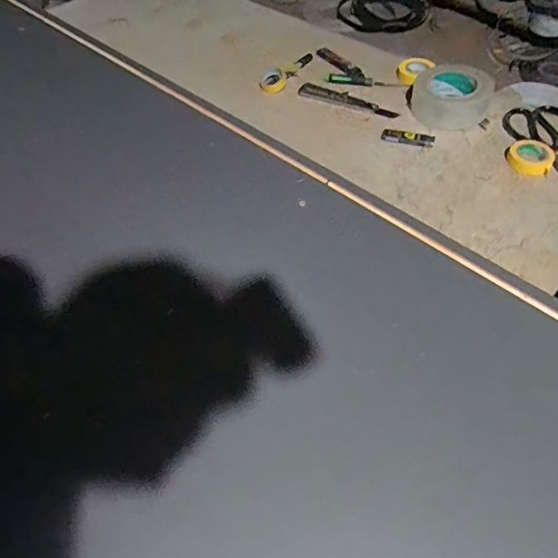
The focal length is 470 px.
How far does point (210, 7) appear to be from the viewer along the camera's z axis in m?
1.04

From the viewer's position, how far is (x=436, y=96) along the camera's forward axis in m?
0.79

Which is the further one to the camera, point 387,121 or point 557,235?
point 387,121

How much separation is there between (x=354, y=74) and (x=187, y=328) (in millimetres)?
591

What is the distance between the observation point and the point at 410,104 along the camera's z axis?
32.40 inches

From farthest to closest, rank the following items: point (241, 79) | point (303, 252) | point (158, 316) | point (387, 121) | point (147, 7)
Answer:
point (147, 7) > point (241, 79) > point (387, 121) > point (303, 252) > point (158, 316)

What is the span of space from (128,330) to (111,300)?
4.4 cm

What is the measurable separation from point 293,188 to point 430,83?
0.33 meters

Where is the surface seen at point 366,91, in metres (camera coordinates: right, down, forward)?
(0.158, -0.340, 0.855)

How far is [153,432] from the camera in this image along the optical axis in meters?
0.53

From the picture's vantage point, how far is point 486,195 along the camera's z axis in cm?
67.9

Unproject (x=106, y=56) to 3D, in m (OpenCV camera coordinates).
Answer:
(-0.324, -0.418, 0.885)

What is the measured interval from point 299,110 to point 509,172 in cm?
35.8

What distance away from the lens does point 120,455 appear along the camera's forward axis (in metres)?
0.52

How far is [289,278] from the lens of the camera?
2.269ft

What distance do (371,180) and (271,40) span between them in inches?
19.26

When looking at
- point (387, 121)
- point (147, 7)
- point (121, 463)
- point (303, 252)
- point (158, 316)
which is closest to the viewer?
point (121, 463)

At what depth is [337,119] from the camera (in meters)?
0.81

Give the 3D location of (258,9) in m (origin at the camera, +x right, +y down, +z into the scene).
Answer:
(-0.044, -0.582, 1.020)

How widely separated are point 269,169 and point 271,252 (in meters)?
0.12

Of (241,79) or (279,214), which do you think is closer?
(279,214)

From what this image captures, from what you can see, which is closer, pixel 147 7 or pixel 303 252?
pixel 303 252

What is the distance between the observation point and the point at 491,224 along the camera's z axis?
645 millimetres
